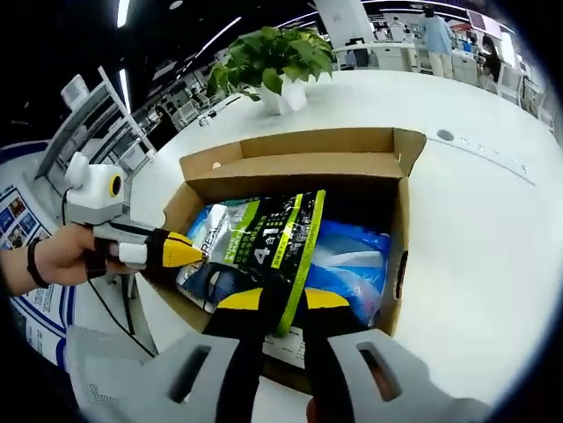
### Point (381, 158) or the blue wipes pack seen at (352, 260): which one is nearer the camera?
The blue wipes pack seen at (352, 260)

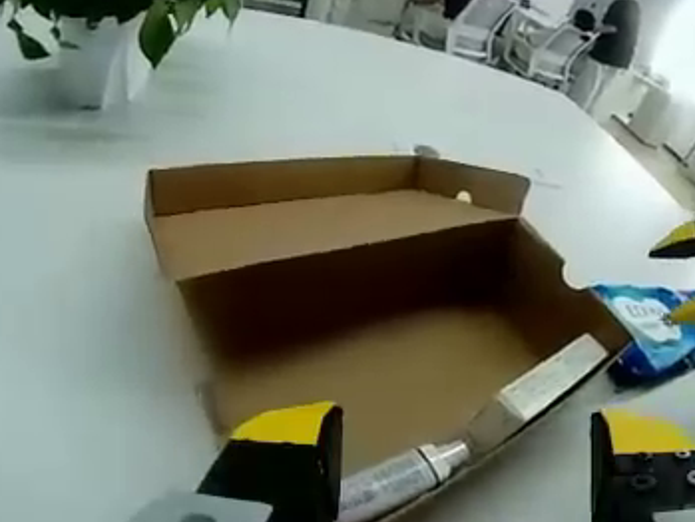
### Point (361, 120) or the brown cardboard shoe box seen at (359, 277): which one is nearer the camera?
The brown cardboard shoe box seen at (359, 277)

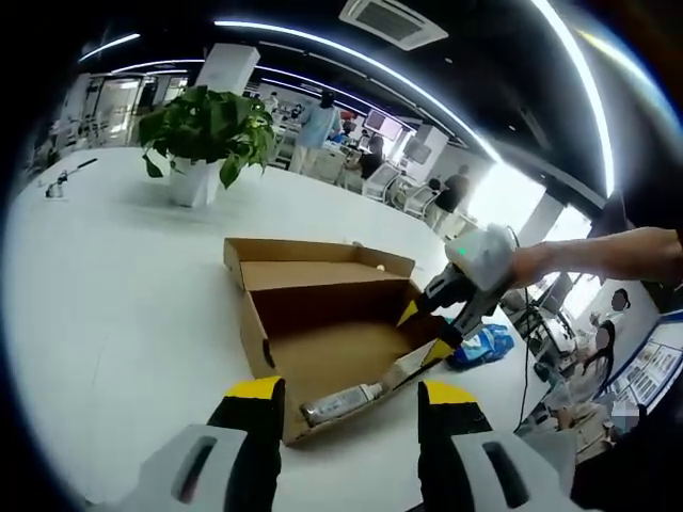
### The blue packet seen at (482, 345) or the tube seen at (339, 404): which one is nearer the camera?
The tube

